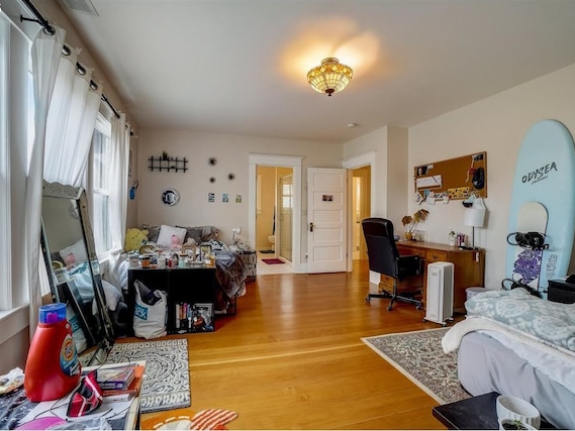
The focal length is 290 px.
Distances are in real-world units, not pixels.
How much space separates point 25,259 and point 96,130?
6.37 feet

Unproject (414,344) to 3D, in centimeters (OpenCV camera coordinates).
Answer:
(114, 116, 260)

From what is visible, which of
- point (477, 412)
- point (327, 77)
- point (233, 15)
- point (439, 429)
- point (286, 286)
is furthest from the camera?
point (286, 286)

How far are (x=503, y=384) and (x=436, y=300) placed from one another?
1.74 metres

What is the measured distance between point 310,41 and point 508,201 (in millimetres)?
2812

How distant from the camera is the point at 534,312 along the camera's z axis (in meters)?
1.51

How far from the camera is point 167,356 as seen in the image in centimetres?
227

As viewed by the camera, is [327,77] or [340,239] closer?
[327,77]

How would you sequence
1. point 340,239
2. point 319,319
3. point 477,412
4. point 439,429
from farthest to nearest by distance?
point 340,239, point 319,319, point 439,429, point 477,412

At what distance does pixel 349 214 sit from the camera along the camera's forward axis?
5714mm

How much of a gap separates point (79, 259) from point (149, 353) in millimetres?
939

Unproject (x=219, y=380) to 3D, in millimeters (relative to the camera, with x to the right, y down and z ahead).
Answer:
(-481, 1163, 2002)

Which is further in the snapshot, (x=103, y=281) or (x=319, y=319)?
(x=319, y=319)

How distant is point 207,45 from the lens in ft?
7.69

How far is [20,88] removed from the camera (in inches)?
56.7

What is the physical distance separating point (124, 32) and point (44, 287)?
1922 mm

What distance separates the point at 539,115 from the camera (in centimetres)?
302

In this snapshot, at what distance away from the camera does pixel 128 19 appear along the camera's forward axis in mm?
2010

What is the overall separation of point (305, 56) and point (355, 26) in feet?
1.70

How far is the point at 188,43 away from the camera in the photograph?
231 cm

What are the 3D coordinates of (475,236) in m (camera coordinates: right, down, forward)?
(2.36, 0.27, 3.68)

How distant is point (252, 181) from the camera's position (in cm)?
526

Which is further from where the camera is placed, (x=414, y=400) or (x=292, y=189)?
(x=292, y=189)
